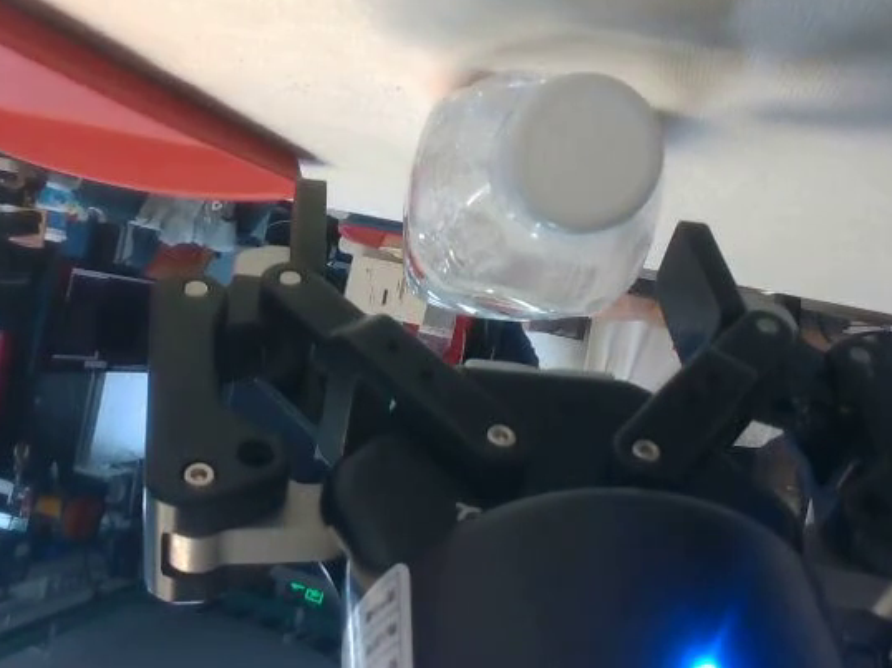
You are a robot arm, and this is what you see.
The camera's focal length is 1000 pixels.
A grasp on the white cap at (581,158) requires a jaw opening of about 3.0 cm.
